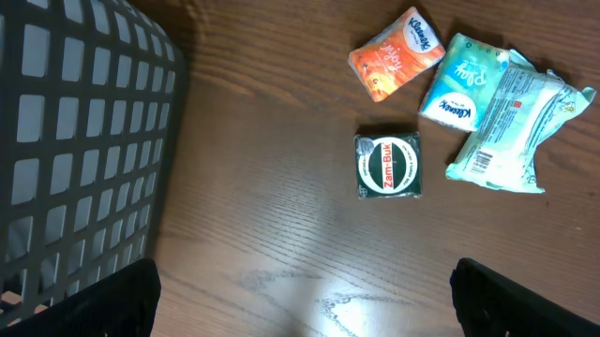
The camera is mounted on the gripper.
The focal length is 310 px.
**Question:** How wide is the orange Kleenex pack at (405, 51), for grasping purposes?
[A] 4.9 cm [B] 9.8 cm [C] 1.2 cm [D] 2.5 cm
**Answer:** [A]

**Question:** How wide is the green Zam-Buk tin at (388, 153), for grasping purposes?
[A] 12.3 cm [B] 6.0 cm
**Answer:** [B]

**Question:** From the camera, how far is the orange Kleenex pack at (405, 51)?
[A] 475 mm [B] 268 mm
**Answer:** [B]

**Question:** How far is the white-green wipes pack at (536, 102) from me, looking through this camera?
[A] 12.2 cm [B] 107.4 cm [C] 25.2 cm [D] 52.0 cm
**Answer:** [C]

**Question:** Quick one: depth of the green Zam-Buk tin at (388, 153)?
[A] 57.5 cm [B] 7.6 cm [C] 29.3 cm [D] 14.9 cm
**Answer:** [C]

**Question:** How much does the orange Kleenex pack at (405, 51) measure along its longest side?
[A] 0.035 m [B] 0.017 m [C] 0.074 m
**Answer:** [C]

